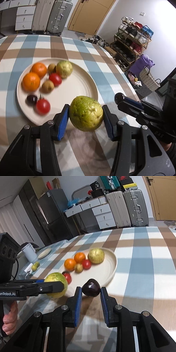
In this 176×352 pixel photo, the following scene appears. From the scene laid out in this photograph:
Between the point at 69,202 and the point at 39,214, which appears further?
the point at 39,214

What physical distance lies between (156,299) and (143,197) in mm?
1677

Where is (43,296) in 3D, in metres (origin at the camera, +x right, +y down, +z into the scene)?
(-0.154, 0.109, 0.274)

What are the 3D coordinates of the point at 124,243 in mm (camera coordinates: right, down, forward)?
(143, -83, 337)

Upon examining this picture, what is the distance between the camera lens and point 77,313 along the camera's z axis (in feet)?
0.239

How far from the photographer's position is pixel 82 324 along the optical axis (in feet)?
0.518

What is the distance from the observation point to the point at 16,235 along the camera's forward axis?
8.431 feet

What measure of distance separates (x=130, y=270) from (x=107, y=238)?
25.0cm

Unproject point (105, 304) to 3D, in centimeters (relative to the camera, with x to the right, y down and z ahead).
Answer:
(1.7, 3.9, 7.9)

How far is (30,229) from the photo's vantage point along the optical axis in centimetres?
274.0

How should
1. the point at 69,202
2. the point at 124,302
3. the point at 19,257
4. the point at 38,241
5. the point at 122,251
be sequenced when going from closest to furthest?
the point at 124,302, the point at 122,251, the point at 19,257, the point at 69,202, the point at 38,241

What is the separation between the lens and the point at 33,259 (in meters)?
1.069

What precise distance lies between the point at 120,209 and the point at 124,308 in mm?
1742

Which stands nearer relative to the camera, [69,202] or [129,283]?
[129,283]

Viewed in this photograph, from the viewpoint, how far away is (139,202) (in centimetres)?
110.6

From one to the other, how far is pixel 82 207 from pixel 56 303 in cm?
187.2

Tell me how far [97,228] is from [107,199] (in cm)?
87.8

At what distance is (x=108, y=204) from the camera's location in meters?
1.405

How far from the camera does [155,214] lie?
1.452 meters

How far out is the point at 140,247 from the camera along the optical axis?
274mm

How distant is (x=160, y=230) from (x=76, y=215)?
7.540 ft

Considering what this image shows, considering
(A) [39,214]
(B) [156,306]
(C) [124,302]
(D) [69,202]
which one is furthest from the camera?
(A) [39,214]

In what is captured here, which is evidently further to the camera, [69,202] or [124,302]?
[69,202]
